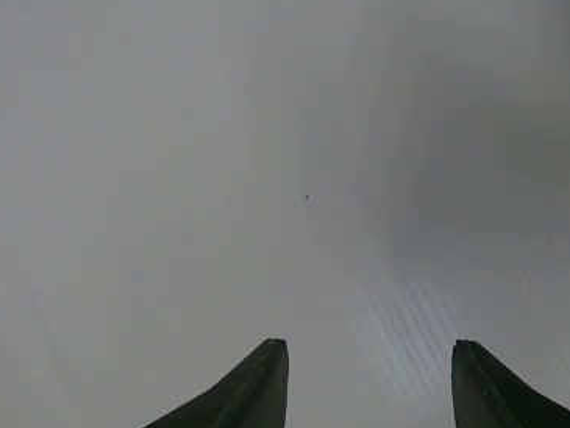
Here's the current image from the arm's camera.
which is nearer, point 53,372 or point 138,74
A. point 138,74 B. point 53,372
A
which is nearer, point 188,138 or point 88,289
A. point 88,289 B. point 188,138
B
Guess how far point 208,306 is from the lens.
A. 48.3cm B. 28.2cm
B
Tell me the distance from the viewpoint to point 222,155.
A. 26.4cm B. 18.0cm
A
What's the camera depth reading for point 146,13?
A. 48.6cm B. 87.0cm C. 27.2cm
C
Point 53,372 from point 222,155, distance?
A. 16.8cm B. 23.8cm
A
